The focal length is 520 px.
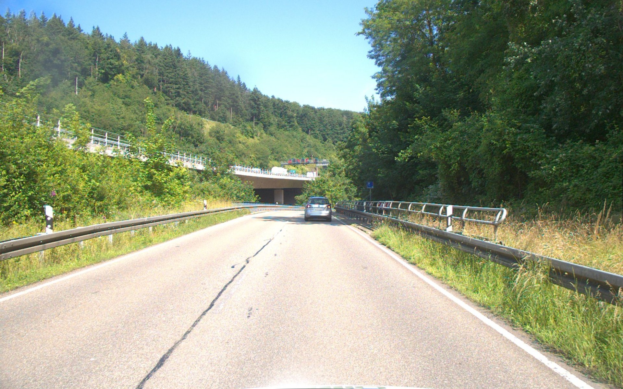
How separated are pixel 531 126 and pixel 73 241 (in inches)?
567

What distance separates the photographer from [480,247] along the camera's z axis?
976 centimetres

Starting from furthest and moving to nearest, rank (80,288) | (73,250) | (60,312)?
(73,250) > (80,288) > (60,312)

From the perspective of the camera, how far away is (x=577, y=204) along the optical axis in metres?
15.7

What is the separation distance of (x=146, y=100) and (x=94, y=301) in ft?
89.3

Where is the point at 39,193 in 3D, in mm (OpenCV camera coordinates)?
(-8248, 59, 15604)

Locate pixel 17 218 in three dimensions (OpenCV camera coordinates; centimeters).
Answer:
(-801, 68, 1402)

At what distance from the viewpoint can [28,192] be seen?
15.1 metres

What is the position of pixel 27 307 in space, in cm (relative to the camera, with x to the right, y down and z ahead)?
(-400, 153, 724)

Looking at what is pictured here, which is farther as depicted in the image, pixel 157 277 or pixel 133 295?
pixel 157 277

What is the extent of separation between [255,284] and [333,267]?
8.76ft

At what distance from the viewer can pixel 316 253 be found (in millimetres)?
14214

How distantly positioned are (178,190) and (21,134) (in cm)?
2327

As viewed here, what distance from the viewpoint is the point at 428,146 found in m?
21.9

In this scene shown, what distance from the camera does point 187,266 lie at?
11.5m

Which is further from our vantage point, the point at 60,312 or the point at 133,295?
the point at 133,295

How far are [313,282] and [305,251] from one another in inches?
208

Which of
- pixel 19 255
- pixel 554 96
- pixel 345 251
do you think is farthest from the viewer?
pixel 554 96

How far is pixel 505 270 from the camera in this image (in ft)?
27.8

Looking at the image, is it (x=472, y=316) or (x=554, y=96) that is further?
(x=554, y=96)

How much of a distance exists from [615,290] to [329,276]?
570cm

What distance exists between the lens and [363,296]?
818 centimetres

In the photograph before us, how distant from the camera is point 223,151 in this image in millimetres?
59530
